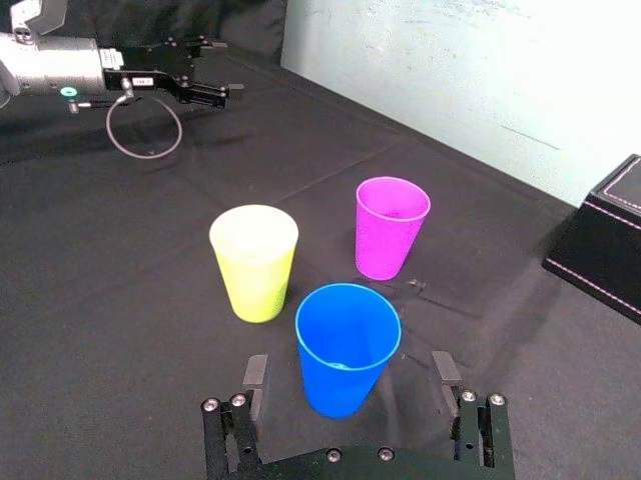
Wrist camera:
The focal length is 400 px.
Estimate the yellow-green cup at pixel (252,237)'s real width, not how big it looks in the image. 5.7 centimetres.
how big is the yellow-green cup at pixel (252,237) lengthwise 9.3 centimetres.
